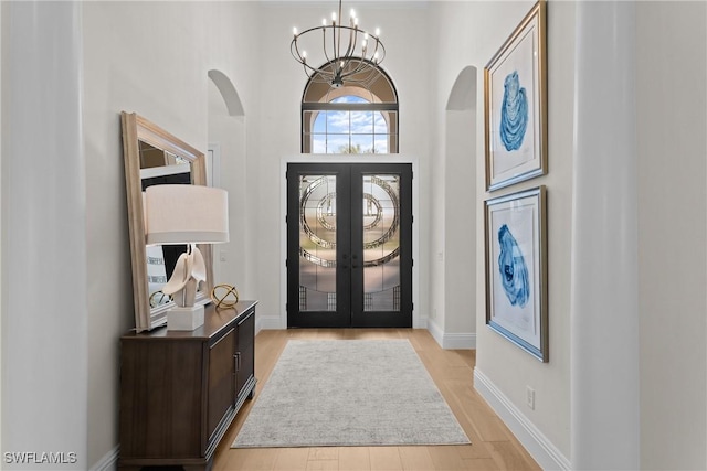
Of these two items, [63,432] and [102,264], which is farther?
[102,264]

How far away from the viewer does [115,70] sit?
2018 millimetres

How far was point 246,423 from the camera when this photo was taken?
8.48ft

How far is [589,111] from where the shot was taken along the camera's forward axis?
1.32 m

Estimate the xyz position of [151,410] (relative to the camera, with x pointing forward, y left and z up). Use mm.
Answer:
(1947, 949, -827)

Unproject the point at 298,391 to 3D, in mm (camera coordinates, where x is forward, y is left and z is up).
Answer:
(3117, 412, -1174)

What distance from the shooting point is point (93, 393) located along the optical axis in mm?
1821

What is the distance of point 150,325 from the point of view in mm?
2123

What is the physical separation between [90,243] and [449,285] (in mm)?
3352

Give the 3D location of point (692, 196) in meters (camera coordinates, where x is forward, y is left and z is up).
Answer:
(1.26, -1.03, 0.12)

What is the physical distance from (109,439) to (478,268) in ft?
8.62

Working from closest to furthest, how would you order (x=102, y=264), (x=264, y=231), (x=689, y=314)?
(x=689, y=314) → (x=102, y=264) → (x=264, y=231)

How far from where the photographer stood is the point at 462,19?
3.70m

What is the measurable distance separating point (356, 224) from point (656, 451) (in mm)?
4068

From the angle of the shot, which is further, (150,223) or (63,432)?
(150,223)

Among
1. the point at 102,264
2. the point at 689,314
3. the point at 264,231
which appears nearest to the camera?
the point at 689,314

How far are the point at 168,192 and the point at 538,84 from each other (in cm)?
197

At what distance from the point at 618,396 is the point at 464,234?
10.3 ft

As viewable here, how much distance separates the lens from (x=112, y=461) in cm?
194

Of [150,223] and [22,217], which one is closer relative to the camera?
[22,217]

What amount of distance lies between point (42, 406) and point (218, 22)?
130 inches

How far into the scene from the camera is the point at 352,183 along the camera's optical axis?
205 inches

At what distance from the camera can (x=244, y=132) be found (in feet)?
15.5
